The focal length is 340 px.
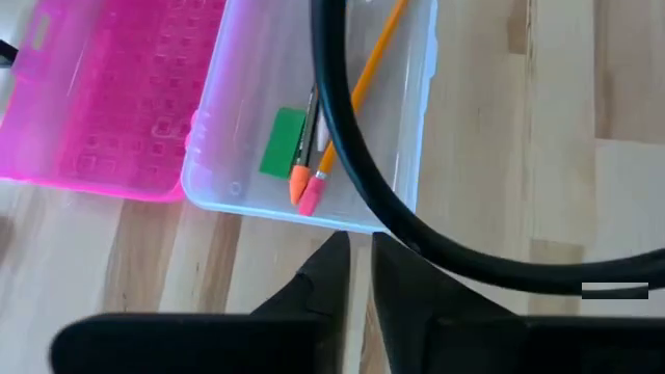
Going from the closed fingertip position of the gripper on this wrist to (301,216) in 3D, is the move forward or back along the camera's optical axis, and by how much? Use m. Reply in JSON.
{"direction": "forward", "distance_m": 0.089}

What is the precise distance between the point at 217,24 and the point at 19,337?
0.836ft

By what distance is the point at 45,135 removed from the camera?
0.242 metres

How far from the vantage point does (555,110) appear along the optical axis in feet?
0.721

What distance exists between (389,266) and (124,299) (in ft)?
0.693

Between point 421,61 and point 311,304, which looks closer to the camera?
point 311,304

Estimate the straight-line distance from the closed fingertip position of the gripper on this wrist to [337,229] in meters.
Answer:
0.108

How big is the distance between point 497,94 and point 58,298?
0.326 meters

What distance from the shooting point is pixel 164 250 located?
22.4 cm

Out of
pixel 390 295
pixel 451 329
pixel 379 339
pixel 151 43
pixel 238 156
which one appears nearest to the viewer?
pixel 451 329

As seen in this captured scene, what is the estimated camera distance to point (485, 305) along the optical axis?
0.061 meters

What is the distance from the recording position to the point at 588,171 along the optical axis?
210 mm

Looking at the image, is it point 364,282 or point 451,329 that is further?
point 364,282

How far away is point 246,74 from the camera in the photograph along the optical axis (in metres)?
0.237

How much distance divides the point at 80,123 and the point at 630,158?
14.87 inches

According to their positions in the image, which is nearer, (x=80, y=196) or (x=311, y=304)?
(x=311, y=304)

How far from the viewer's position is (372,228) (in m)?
0.211

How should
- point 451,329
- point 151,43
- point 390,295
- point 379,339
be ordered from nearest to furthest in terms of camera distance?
1. point 451,329
2. point 390,295
3. point 379,339
4. point 151,43

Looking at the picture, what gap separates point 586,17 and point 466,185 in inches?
5.88

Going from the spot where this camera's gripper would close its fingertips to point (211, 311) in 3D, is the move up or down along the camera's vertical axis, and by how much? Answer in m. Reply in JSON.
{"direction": "down", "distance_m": 0.058}

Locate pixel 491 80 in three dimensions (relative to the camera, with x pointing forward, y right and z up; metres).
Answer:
(0.228, 0.107, 0.075)

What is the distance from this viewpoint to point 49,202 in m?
0.239

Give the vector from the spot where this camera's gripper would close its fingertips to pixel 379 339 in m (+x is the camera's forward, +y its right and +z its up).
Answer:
(0.092, 0.017, -0.070)

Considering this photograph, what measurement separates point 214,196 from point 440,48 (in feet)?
0.606

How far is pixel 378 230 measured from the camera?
210mm

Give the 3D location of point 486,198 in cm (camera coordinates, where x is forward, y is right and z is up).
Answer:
(21.2, 9.6, -0.5)

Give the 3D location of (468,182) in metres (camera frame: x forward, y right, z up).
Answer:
(0.215, 0.085, 0.005)
